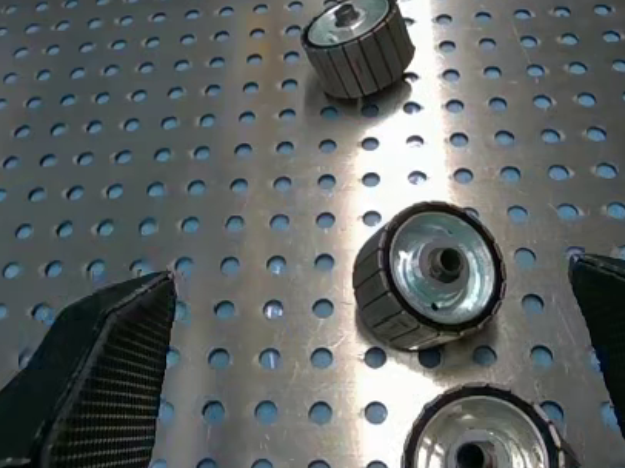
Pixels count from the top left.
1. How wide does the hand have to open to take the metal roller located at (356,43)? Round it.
about 4 centimetres
